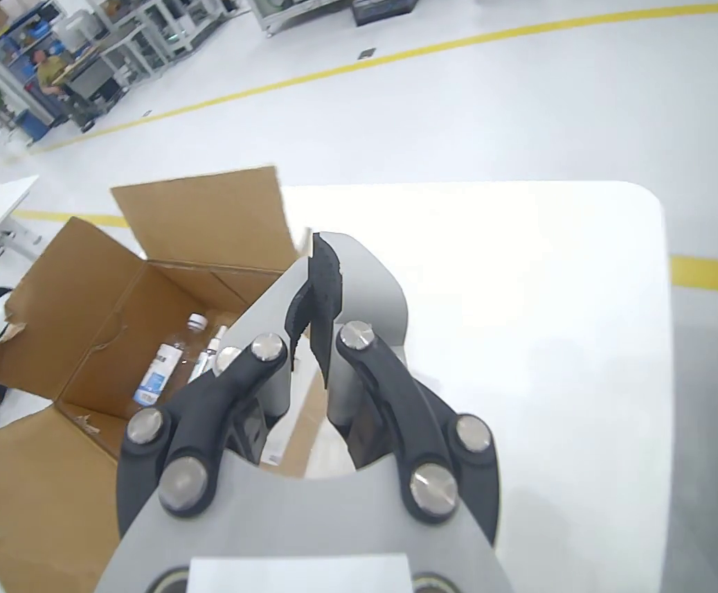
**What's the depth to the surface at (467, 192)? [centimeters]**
The camera is 54.2 centimeters from the surface at (467, 192).

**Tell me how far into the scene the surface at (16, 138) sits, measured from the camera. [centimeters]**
I'd estimate 414.2 centimeters.

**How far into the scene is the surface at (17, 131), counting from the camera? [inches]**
Its depth is about 160.5 inches.

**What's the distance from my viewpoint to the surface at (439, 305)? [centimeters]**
Somewhere near 47.0 centimeters.

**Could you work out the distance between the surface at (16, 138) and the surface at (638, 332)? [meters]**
Around 7.259 meters, point to point.

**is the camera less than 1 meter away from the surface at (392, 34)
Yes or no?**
No.

